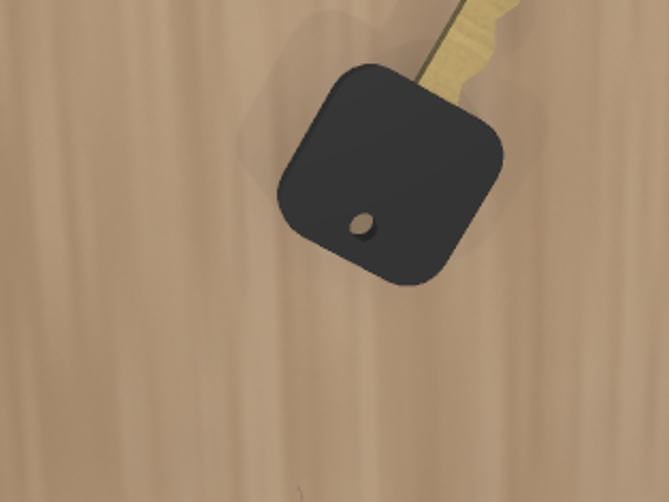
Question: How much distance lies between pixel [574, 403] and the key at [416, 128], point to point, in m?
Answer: 0.051 metres

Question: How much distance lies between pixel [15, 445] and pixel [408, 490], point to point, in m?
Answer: 0.059 metres

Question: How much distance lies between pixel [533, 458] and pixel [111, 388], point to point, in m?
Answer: 0.065 metres

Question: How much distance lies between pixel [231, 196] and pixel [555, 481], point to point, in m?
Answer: 0.068 metres

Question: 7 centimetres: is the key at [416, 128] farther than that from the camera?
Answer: Yes

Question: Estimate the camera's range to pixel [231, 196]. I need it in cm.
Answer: 17.0 centimetres

